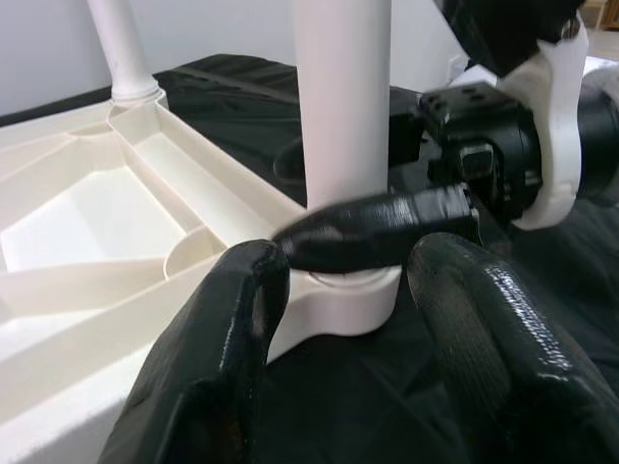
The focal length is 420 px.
Input: Estimate how far from the lens point (x=577, y=299) is. Give it in mm.
Output: 221
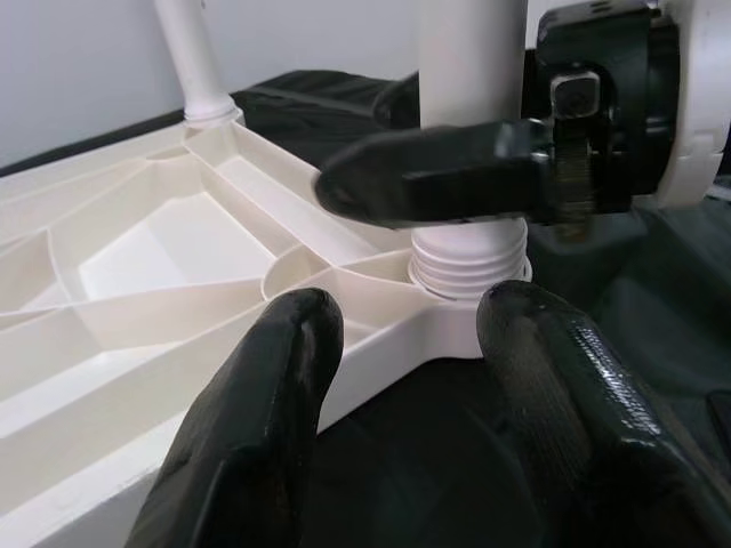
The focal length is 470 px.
Input: Estimate how far from the lens point (x=666, y=322) is. Give it in mm.
Output: 206
